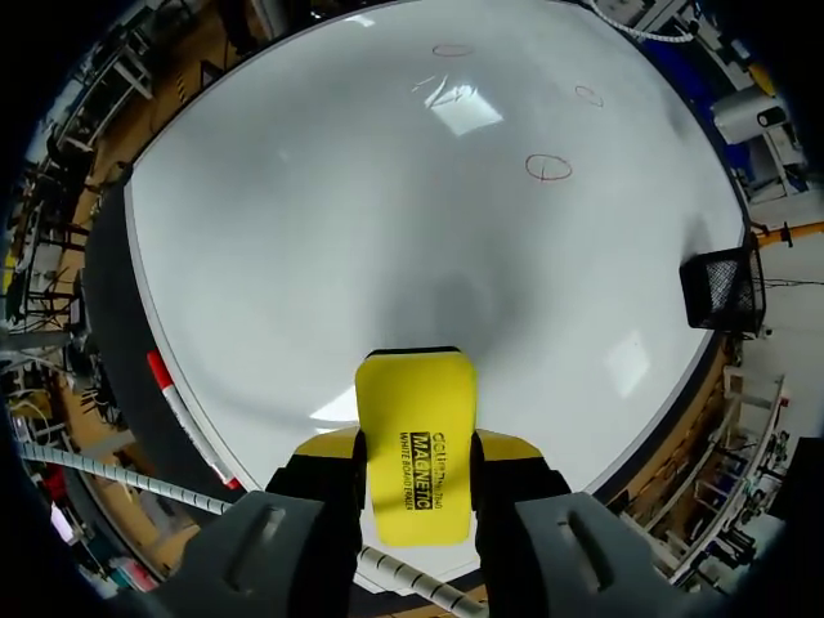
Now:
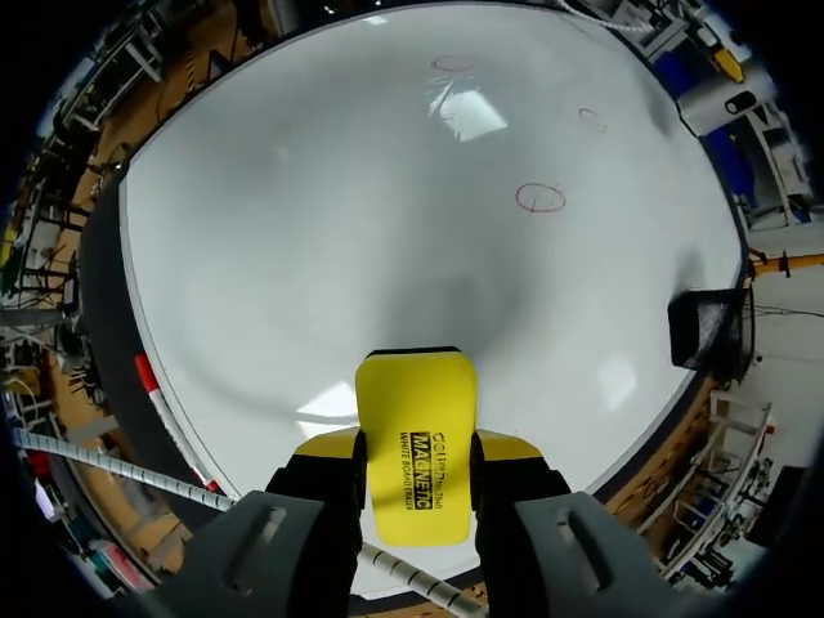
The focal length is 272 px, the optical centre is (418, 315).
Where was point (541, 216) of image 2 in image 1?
[551, 183]
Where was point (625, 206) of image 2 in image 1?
[628, 173]
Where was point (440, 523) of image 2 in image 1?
moved
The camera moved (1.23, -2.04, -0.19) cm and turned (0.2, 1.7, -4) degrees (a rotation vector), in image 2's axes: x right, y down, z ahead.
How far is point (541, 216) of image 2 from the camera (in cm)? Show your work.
In image 1: (551, 183)
Lens distortion: too large to triangulate
Depth by eye ≈ 18.0 cm
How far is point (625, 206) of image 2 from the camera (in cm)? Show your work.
In image 1: (628, 173)
Lens distortion: too large to triangulate
Depth by eye ≈ 18.9 cm
